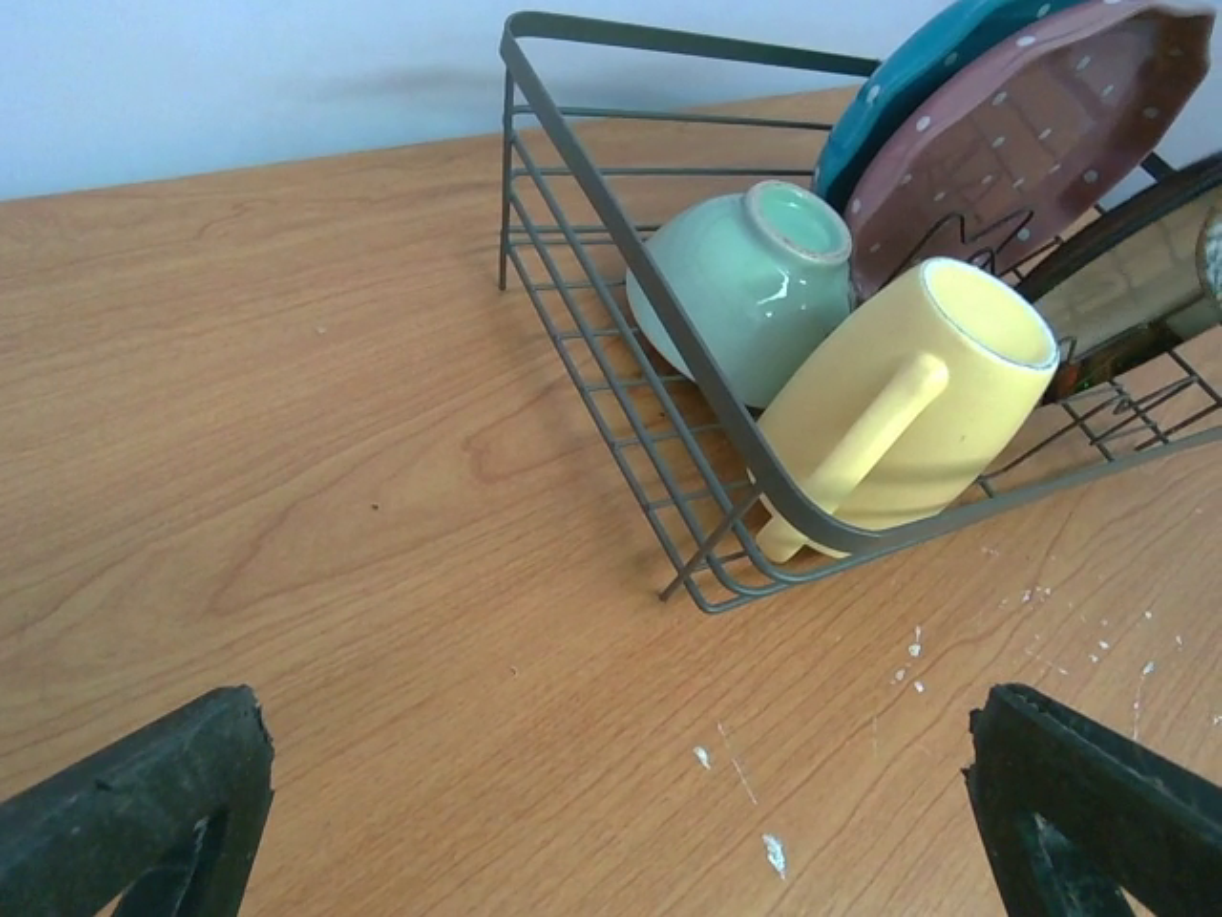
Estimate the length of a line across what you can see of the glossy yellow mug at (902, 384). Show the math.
Actual size ≈ 7.3 cm
Edge pixels: (842, 324), (985, 467)
Size in the image = √((985 − 842)² + (467 − 324)²) = 202 px
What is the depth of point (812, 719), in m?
0.28
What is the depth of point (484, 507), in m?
0.29
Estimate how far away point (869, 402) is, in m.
0.26
